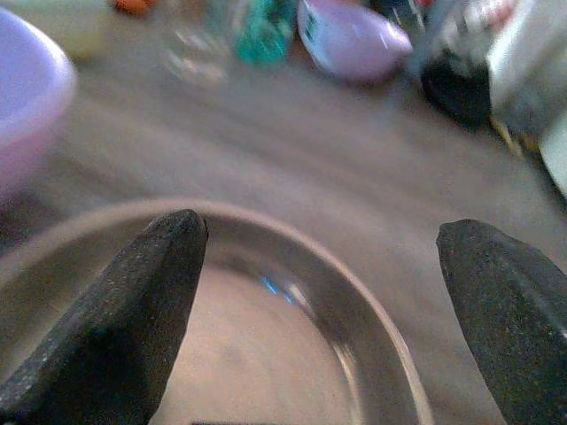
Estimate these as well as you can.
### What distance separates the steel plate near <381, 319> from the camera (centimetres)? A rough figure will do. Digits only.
16

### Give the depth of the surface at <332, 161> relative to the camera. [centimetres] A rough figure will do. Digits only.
28

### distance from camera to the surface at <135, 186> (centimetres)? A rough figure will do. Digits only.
19

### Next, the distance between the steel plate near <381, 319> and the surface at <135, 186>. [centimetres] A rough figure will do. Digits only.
14

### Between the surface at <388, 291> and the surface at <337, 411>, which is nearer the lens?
surface at <337, 411>

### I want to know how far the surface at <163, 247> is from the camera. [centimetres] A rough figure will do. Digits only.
7

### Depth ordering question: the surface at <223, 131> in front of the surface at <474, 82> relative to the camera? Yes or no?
yes

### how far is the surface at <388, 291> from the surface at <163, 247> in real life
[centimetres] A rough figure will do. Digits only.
15

